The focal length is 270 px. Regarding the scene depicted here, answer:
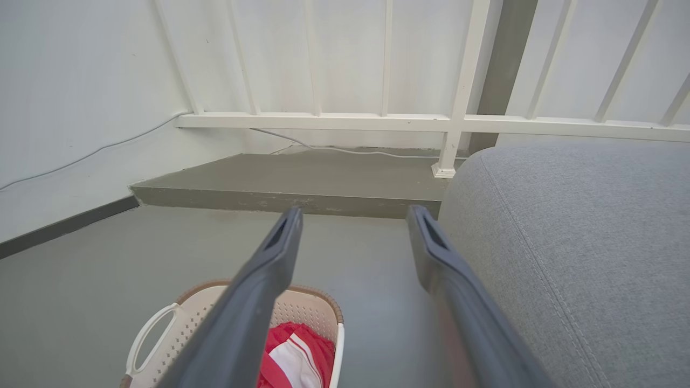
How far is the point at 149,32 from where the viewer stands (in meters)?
0.683

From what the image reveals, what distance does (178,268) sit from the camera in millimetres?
654

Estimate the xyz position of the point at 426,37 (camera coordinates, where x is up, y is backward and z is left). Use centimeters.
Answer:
(47.7, -79.9, -24.6)

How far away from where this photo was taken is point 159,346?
1.292ft

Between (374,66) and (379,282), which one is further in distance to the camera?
(374,66)

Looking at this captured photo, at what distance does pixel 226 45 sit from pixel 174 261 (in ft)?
2.130

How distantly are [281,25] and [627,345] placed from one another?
98.8 cm

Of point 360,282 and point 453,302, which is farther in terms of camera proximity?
point 360,282

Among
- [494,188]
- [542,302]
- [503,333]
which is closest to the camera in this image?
[503,333]

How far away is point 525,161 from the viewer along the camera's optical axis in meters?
0.372

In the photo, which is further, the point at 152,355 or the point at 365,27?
the point at 365,27

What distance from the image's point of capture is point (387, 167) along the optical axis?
866mm

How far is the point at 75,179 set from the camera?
2.389ft

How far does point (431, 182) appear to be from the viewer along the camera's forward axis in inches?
30.98

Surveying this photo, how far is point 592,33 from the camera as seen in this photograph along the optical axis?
0.598 metres

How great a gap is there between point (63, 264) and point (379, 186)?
2.896ft

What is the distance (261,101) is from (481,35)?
689 mm

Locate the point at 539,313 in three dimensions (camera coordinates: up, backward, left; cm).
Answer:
(-10.5, -22.8, -17.0)

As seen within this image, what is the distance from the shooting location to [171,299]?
582 millimetres

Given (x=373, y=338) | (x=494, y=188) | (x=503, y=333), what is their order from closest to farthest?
1. (x=503, y=333)
2. (x=494, y=188)
3. (x=373, y=338)

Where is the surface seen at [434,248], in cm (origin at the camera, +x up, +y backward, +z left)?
(-1.7, -8.4, -2.8)

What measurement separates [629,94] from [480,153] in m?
0.527
